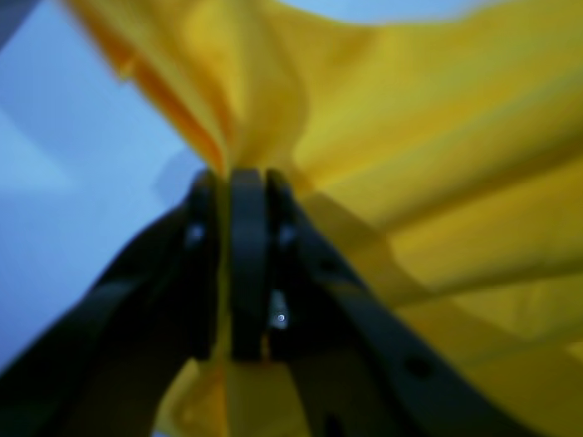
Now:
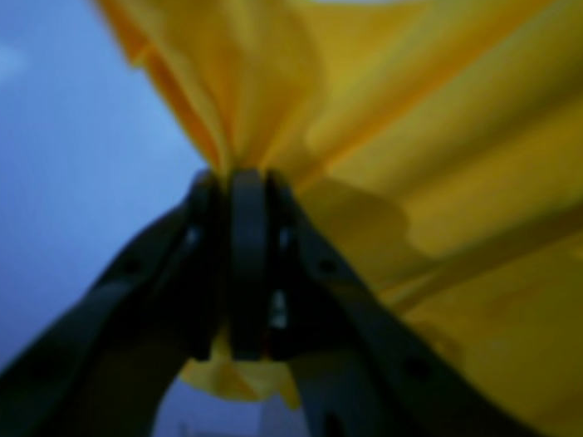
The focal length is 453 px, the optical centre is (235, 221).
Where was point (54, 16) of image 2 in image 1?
[116, 159]
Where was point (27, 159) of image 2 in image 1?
[34, 285]
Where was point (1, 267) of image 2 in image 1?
out of view
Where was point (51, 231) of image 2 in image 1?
hidden
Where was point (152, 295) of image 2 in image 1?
on the gripper
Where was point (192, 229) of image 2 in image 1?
on the gripper
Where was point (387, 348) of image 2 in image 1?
on the gripper
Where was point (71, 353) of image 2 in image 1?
on the gripper
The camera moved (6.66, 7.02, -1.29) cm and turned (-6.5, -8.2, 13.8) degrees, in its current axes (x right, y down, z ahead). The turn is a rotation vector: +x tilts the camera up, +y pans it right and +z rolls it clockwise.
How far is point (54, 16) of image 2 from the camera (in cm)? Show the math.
Same point in image 1: (116, 159)
Lens distortion: small
Without the rotation = (116, 159) rotated by (6.5, 8.2, -13.8) degrees = (164, 131)
Disparity in y = 131 − 16 = 115 px
Pixels from centre = 131 − 221 = -90 px
Depth = (focal length × move down − pixels from centre × move ahead) ÷ disparity = (453 × 7.02 − (-90) × (-1.29)) ÷ 115 = (3180.06 − 116.1) ÷ 115 = 3063.96 ÷ 115 = 26.6 cm
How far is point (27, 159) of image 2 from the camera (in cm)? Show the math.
Same point in image 1: (34, 285)
Lens distortion: small
Without the rotation = (34, 285) rotated by (6.5, 8.2, -13.8) degrees = (123, 267)
Disparity in y = 267 − 159 = 108 px
Pixels from centre = 267 − 221 = 46 px
Depth = (focal length × move down − pixels from centre × move ahead) ÷ disparity = (453 × 7.02 − 46 × (-1.29)) ÷ 108 = (3180.06 − (-59.34)) ÷ 108 = 3239.4 ÷ 108 = 30.0 cm
